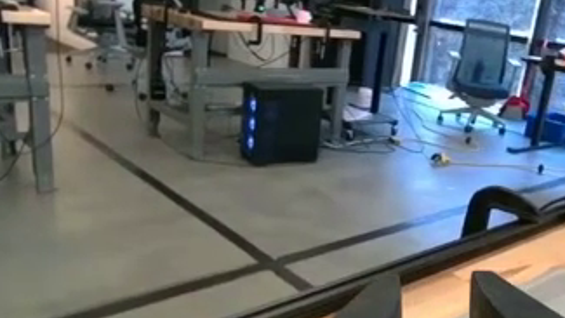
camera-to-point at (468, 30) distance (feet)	18.1
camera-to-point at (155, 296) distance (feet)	7.2
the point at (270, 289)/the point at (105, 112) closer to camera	point at (270, 289)
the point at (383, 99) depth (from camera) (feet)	18.6
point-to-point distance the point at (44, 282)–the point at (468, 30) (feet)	15.1
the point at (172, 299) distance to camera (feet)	7.1
